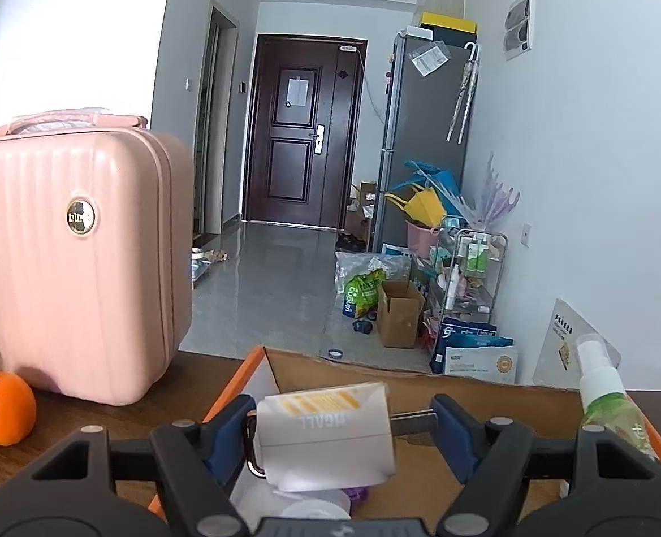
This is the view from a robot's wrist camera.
### So how far away from us is pixel (545,124) in this picture?
1) 1.50 meters
2) 0.92 meters
3) 2.47 meters
4) 0.56 meters
1)

### For this image, determine the depth of the open cardboard box located at (404,375).
1) 1.32 meters
2) 0.33 meters
3) 2.65 meters
4) 0.66 meters
2)

### What's the distance to the pink hard case located at (53,262) from the camera position?
1) 0.42 meters
2) 0.28 meters
3) 0.64 meters
2)

### Give the depth of pixel (246,297) relative to the camera.
1) 2.69 meters
2) 1.16 meters
3) 1.77 meters
1)

### the depth at pixel (532,368)?
1) 0.72 meters
2) 2.72 meters
3) 5.29 meters
4) 1.40 meters
4)

### distance camera pixel (511,321)
1) 0.21 meters
2) 1.68 meters
3) 0.43 meters
4) 0.85 meters
2)

### What distance is pixel (533,86) from the camera at?
1) 1.09 meters
2) 2.42 meters
3) 1.63 meters
4) 3.59 meters
3)

